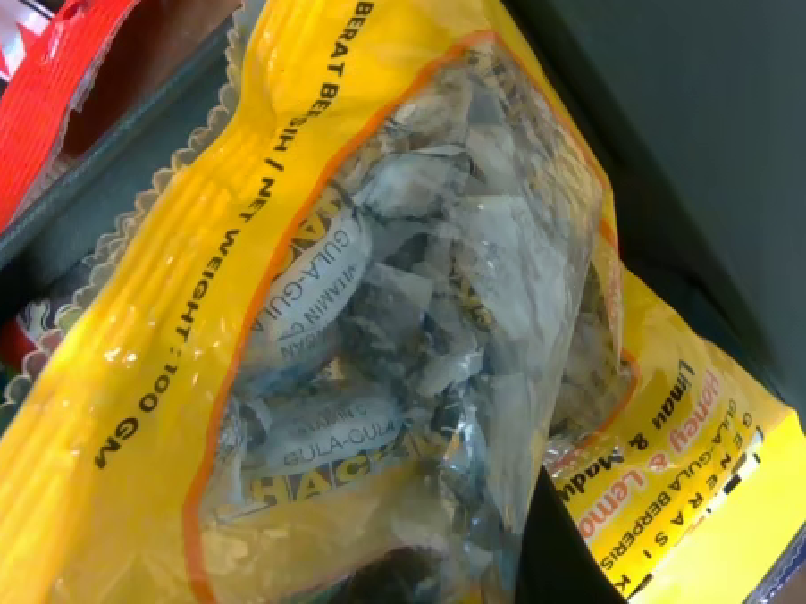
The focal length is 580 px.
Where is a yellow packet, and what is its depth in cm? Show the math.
Position in the image: (274, 442)
Endpoints: (121, 242), (531, 486)
Apparent size = √((531 − 121)² + (486 − 242)²) = 477 px
True size ≈ 6.1 cm
Distance from the camera = focal length × true size / apparent size = 580 × 6.1 / 477 = 7.4 cm
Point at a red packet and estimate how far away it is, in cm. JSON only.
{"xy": [8, 22], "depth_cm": 12.5}
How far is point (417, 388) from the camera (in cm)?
8.0
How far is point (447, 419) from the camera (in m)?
0.080
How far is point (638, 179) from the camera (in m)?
0.139
